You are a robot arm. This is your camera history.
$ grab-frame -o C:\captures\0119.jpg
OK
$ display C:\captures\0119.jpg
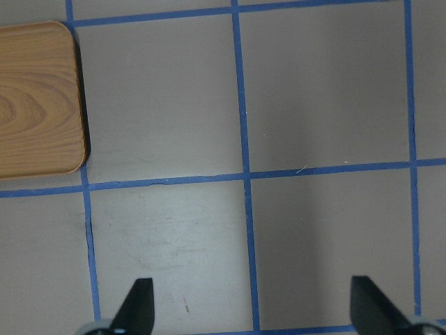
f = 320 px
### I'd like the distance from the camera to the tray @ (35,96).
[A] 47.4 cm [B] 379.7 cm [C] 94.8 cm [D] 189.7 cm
A

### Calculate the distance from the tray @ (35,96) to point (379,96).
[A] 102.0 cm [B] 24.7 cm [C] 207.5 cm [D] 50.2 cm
D

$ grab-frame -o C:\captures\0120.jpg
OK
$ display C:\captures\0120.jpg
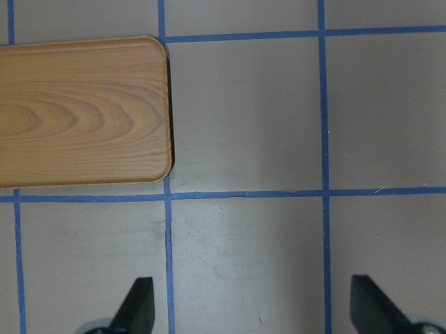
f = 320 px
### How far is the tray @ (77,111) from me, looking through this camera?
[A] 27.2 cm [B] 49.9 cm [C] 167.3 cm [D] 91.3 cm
B

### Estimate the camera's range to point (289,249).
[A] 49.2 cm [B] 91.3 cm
A

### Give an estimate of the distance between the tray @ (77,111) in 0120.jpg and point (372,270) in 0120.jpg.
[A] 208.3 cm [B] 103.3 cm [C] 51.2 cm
C

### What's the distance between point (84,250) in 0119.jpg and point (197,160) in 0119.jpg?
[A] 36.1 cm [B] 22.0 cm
B

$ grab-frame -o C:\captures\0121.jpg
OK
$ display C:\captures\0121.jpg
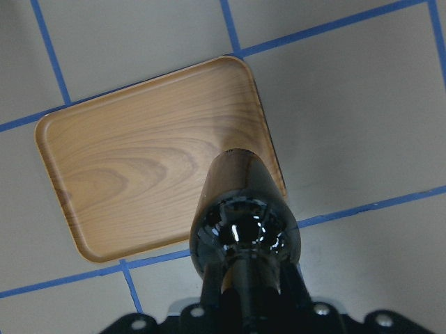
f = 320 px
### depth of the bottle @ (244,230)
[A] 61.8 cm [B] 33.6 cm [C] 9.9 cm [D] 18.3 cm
D

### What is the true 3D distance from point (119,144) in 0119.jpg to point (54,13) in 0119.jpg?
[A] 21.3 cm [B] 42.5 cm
A

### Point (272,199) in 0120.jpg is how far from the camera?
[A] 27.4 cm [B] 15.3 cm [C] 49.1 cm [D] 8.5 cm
C

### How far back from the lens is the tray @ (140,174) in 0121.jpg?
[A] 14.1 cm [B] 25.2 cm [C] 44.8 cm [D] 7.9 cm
C

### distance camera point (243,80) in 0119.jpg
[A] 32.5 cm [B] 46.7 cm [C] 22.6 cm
B

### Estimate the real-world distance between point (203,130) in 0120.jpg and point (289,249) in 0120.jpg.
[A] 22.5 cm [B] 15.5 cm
A

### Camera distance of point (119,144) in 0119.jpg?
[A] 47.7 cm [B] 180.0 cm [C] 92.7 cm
A

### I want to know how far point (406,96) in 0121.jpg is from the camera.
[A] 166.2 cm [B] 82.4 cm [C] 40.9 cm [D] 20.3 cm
C

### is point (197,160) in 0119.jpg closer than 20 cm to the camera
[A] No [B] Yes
A

